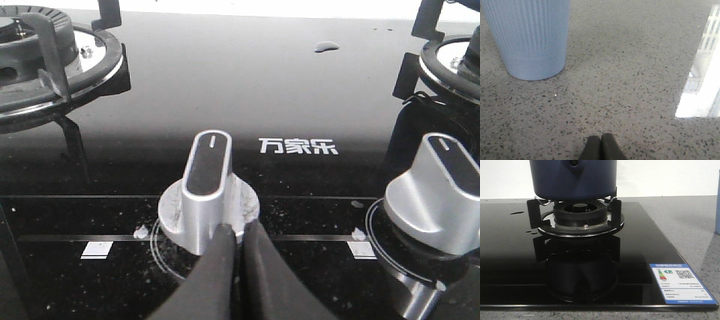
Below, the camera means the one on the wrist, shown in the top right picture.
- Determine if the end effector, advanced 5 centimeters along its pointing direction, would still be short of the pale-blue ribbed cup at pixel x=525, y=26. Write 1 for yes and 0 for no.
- 1
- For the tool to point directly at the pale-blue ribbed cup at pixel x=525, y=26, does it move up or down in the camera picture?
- Shift up, then it points at the pale-blue ribbed cup at pixel x=525, y=26.
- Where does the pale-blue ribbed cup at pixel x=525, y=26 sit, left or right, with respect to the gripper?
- Left!
